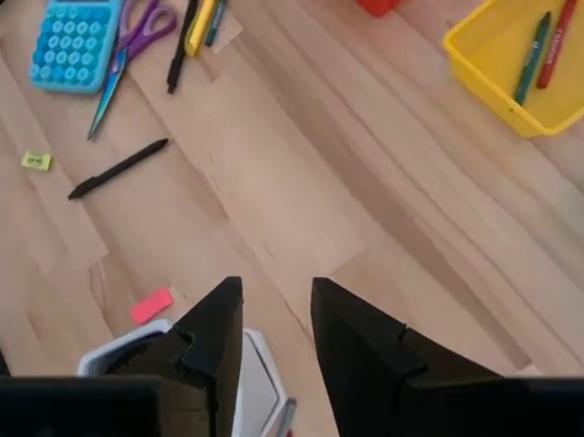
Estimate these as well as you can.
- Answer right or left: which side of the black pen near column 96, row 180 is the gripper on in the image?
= right
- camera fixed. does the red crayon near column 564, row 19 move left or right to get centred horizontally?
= left
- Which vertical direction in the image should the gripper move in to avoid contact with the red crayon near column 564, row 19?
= down
